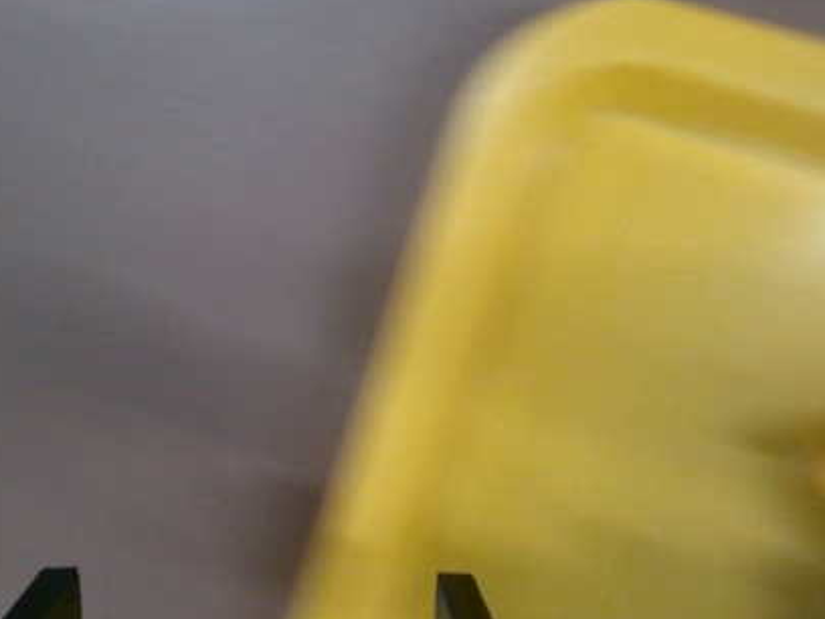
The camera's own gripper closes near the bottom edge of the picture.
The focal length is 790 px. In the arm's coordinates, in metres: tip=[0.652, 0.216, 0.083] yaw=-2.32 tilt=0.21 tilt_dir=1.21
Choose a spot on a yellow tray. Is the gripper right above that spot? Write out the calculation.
Yellow tray: pixel (680, 276)
Going straight down, the gripper lands at: (328, 458)
Offset right in the image: about 0.098 m
Offset up in the image: about 0.059 m
Image right, in the arm's axes = (cos(yaw), sin(yaw)) = (cos(-2.32), sin(-2.32)) = (-0.681, -0.732)
Image up, in the arm's axes = (-sin(yaw), cos(yaw)) = (0.732, -0.681)
Move = offset right * image right + offset up * image up = 0.098 * (-0.681, -0.732) + 0.059 * (0.732, -0.681) = (-0.024, -0.112) m
Goal = tip + move = (0.652, 0.216) + (-0.024, -0.112) = (0.628, 0.104) m
Distance to move = sqrt((-0.024)^2 + (-0.112)^2) = 0.115 m
Lined up (within 0.02 m)? 0.115 >= 0.02, so no
